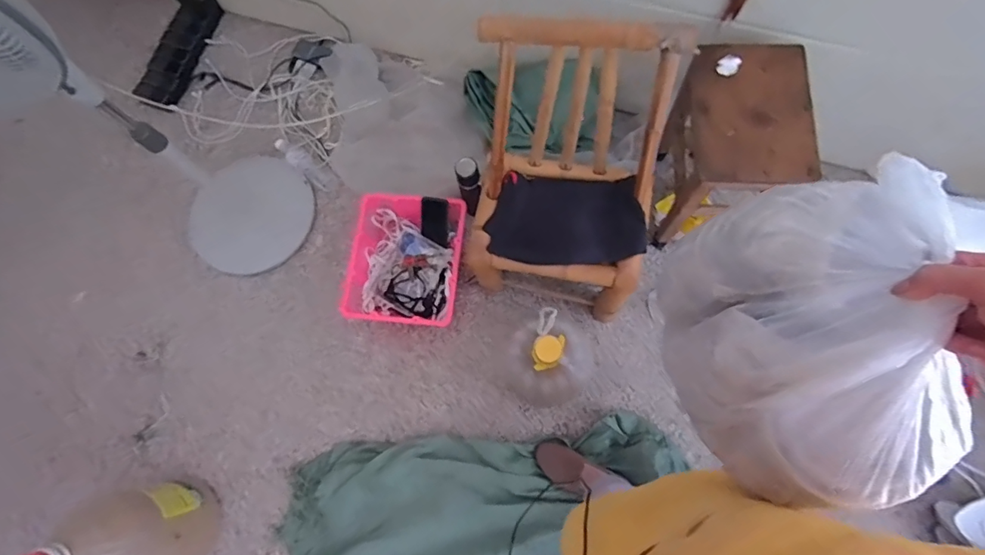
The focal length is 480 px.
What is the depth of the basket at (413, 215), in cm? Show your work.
Opposite edges: (410, 195), (395, 323)
Real size ≈ 37.7 cm
Apparent size = √((410 − 395)² + (323 − 195)²) = 129 px
Depth = focal length × real size / apparent size = 480 × 37.7 / 129 = 140.3 cm
